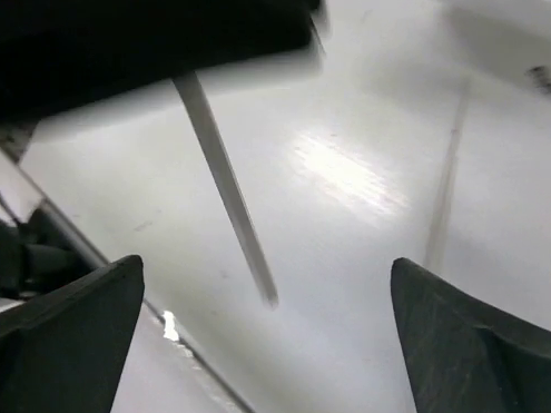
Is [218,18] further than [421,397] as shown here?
No

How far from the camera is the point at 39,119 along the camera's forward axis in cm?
10.9

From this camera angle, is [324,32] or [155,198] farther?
[155,198]

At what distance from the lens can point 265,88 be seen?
469mm

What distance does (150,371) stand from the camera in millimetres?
473

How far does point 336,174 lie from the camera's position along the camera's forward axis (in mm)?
417

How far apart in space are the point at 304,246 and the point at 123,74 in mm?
329

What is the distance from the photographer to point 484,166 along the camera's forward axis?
1.176 feet

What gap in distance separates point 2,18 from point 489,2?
31.6 centimetres

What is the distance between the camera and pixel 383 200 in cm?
39.2

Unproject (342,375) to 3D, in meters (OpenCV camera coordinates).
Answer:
(0.059, 0.149, 0.382)

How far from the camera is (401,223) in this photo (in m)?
0.382

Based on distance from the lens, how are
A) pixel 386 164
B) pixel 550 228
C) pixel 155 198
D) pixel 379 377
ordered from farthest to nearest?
1. pixel 155 198
2. pixel 386 164
3. pixel 379 377
4. pixel 550 228

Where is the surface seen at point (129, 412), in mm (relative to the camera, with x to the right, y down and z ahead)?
(-160, 226, 476)

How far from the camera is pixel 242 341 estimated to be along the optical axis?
0.432m

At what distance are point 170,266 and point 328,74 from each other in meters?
0.267

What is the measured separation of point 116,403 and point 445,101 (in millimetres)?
466
